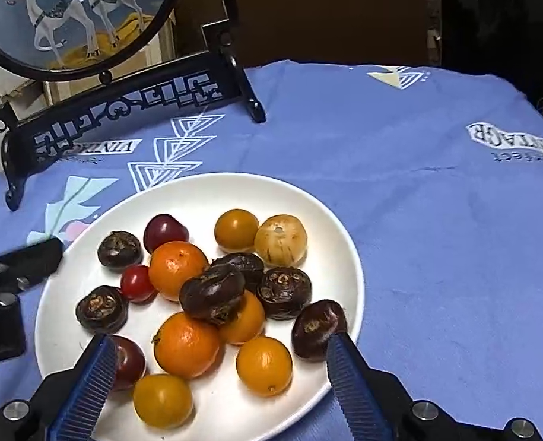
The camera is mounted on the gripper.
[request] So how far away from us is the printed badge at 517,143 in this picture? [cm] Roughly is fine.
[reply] about 37 cm
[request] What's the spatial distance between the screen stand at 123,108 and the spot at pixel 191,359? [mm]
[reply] about 408 mm
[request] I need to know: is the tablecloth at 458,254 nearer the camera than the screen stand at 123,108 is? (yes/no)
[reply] yes
